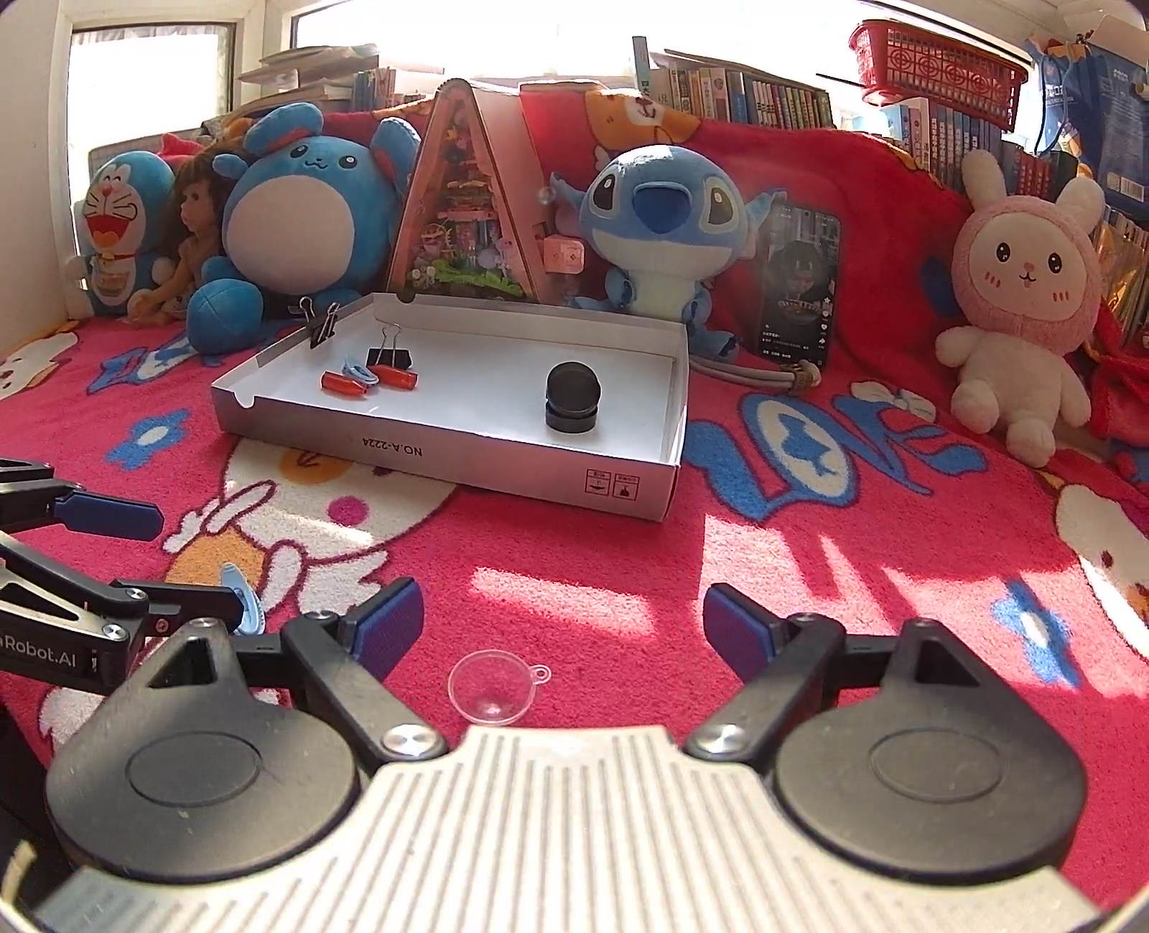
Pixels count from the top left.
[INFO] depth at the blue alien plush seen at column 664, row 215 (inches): 15.7
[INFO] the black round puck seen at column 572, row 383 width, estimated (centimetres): 3.4
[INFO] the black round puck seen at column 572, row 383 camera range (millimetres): 341
